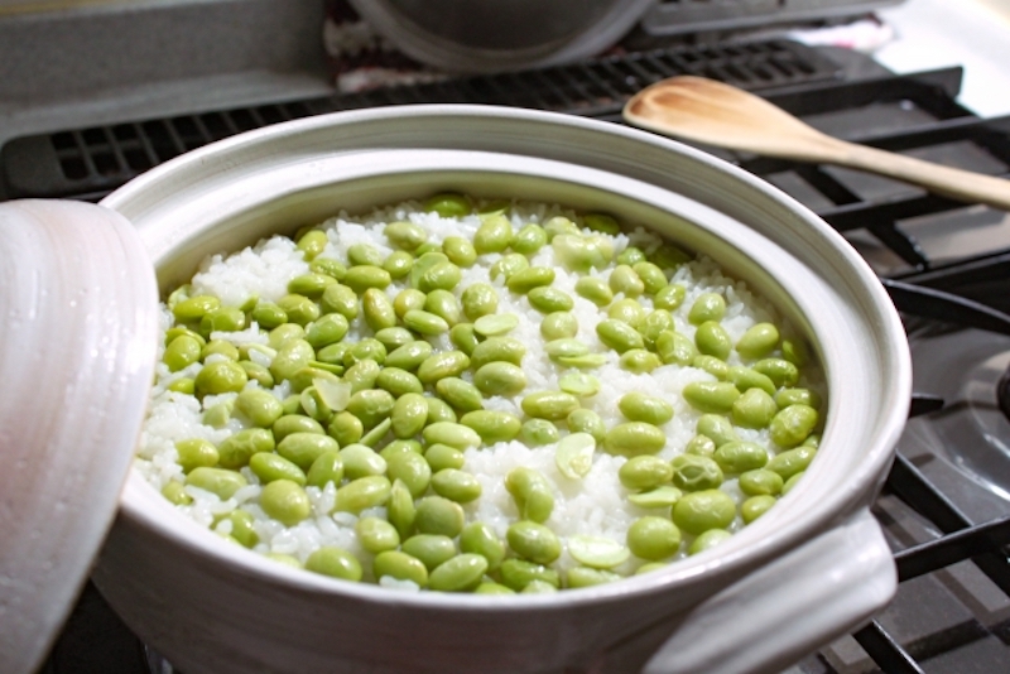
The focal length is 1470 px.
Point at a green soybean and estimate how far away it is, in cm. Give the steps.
Position in the image: (634, 439)
Opposite edges: (604, 441), (665, 438)
Apparent size = √((665 − 604)² + (441 − 438)²) = 61 px
True size ≈ 1.6 cm
Depth = focal length × true size ÷ apparent size = 1470 × 1.6 ÷ 61 = 38.6 cm
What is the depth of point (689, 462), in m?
0.377
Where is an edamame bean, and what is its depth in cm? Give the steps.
Position in the image: (711, 396)
Opposite edges: (683, 394), (739, 396)
Apparent size = √((739 − 683)² + (396 − 394)²) = 56 px
True size ≈ 1.5 cm
Depth = focal length × true size ÷ apparent size = 1470 × 1.5 ÷ 56 = 39.4 cm
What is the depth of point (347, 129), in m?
0.444
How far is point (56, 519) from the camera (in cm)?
31.1
